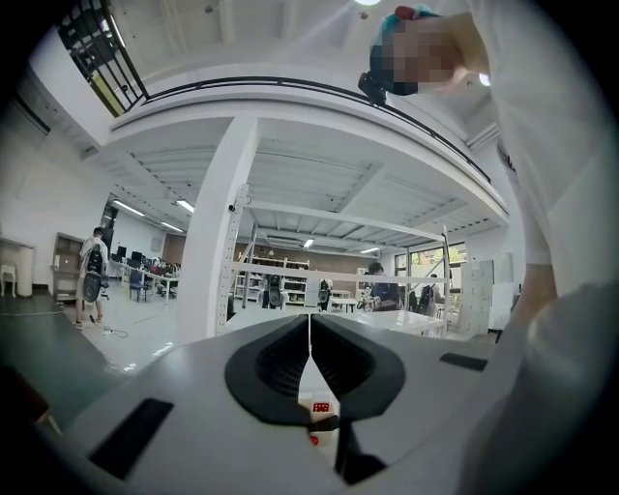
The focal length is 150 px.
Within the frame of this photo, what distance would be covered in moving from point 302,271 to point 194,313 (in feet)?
2.304

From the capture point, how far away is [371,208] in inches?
116.66

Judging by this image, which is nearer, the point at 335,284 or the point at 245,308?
the point at 245,308

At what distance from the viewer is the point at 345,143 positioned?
1.208 m

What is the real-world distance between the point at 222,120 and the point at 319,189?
182.0cm

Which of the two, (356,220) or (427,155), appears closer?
(356,220)

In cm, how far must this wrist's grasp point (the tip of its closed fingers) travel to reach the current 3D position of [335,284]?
540.9

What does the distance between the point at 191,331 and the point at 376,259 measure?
5984 millimetres

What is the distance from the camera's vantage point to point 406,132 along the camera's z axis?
116.3cm

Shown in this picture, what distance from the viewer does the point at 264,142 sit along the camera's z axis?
1.544 m

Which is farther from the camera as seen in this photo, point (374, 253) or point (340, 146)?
point (374, 253)

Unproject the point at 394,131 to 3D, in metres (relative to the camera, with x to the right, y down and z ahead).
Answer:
(0.921, -1.219, 1.206)

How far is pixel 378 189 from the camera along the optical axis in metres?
2.283

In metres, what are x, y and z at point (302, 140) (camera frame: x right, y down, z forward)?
(-0.060, -1.000, 1.225)

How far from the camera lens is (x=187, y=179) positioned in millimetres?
2201

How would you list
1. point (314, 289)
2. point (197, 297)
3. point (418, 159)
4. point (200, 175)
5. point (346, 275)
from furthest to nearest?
point (314, 289), point (200, 175), point (418, 159), point (346, 275), point (197, 297)

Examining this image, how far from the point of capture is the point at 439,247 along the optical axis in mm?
4025

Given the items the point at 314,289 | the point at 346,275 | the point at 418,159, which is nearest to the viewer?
the point at 346,275

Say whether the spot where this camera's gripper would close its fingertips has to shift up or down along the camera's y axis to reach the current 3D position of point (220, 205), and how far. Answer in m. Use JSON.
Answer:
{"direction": "up", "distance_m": 0.296}

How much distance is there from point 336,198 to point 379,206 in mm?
954

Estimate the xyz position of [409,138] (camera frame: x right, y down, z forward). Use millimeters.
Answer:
(1135, -1196, 1230)

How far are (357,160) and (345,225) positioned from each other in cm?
114.5

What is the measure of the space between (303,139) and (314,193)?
1439 mm

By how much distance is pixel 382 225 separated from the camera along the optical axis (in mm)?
1097

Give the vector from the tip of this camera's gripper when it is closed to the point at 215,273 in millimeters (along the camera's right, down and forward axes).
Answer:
(-563, 115, 666)

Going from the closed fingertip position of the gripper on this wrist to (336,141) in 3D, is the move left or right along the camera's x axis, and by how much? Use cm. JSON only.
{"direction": "right", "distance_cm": 25.3}

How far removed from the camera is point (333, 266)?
534.8 cm
